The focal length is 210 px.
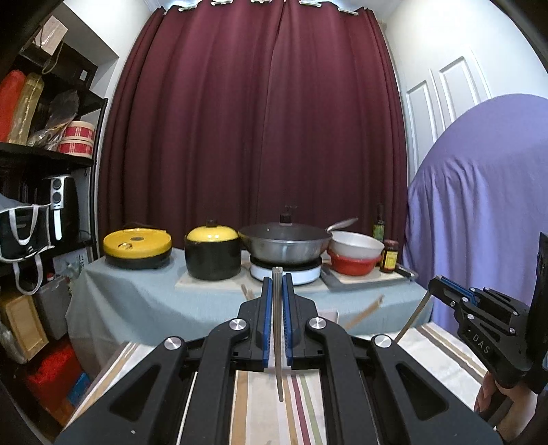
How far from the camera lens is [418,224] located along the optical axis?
87.3cm

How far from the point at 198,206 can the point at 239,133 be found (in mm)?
439

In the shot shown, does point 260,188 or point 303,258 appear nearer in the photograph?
point 303,258

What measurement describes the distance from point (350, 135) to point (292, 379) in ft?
3.713

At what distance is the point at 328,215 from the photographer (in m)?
1.087

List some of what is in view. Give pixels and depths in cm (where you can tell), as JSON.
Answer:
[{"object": "hob", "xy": [297, 277]}, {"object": "wooden chopstick", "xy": [278, 342]}, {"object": "yellow electric pan", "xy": [137, 245], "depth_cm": 63.8}, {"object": "striped tablecloth", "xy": [274, 411]}, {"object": "grey-clothed counter", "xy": [137, 294], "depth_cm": 53.6}]

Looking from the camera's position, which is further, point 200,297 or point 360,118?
point 360,118

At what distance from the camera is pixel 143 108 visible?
86.0cm

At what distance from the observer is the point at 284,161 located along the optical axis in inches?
39.88

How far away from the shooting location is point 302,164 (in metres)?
1.025

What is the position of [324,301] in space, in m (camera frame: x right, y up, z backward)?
(0.149, -0.224, -0.623)

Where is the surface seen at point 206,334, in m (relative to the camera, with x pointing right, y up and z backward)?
(-0.207, -0.309, -0.539)

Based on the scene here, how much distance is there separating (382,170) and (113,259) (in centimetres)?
126.9

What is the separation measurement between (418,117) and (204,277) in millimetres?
1362

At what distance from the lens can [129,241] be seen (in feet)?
2.152

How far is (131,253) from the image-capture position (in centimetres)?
58.3

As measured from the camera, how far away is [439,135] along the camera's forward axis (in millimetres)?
738

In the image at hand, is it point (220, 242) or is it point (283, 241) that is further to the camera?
point (220, 242)
